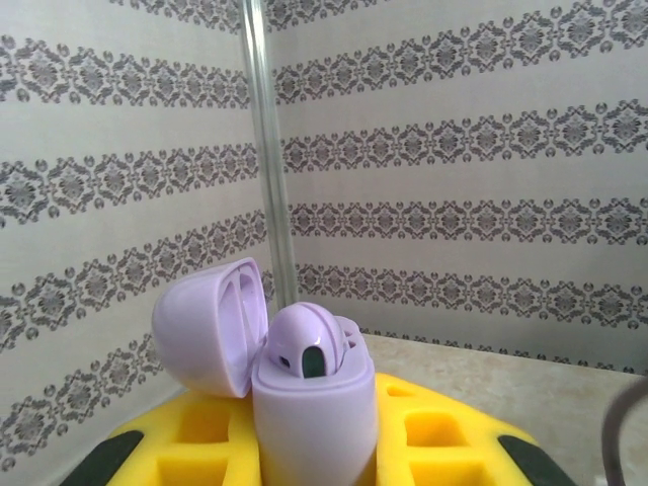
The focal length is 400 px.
Input: Depth order question: does pixel column 601, row 236 come after pixel column 358, row 58 going away from the camera? Answer in JSON.
Output: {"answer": false}
Input: Depth order question: does pixel column 492, row 194 come after pixel column 74, row 388 going away from the camera? Answer in JSON.
Output: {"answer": true}
Input: Depth order question: does pixel column 404, row 132 come after pixel column 614, row 375 going away from the camera? Answer in JSON.
Output: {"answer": true}
Input: How far away from the viewer does pixel column 504, row 288 sit? (in m) Answer in JSON.
Output: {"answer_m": 0.678}
